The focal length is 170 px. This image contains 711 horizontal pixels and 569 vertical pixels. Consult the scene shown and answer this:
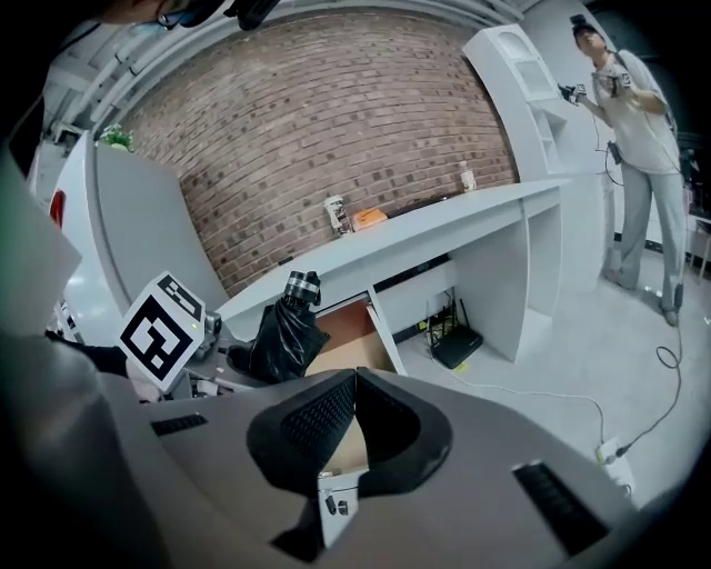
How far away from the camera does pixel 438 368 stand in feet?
2.480

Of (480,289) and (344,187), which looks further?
(344,187)

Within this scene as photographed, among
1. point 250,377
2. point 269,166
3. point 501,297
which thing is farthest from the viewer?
point 269,166

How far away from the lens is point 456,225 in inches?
13.01

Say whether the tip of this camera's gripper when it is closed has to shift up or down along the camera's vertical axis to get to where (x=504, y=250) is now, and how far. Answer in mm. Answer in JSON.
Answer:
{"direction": "up", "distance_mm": 174}

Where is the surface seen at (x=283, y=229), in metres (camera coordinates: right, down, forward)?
(-0.362, -0.277, 0.775)

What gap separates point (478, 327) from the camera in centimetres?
77.7

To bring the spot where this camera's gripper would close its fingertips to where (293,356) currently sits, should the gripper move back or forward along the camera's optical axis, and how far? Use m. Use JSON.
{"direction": "forward", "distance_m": 0.034}

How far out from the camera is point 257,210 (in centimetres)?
72.3

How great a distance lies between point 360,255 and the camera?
0.255 metres

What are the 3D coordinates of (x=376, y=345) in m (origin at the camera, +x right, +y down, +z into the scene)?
(0.047, 0.146, 0.396)

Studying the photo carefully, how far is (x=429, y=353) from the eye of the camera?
857 mm

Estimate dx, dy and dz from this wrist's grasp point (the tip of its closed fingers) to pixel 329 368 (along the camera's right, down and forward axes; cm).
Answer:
(-6.0, 15.2, 27.9)

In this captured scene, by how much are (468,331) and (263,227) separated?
4.043 ft

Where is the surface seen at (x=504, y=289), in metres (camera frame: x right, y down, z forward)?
(0.576, 0.017, 0.531)

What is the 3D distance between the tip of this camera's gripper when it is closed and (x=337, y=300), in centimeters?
22.5

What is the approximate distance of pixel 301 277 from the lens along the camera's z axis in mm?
176

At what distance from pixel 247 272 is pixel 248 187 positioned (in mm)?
439

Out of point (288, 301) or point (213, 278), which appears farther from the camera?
point (213, 278)

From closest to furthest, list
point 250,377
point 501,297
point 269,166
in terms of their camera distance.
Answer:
point 250,377 < point 501,297 < point 269,166

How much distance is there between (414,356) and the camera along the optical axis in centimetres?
88.5

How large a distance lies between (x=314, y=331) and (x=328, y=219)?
2.430 ft

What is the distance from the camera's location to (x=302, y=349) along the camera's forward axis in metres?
0.147

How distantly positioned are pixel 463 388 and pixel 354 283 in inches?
28.42

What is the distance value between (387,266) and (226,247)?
867 mm

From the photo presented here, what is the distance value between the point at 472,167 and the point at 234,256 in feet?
4.954

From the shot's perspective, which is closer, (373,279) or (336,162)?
(373,279)
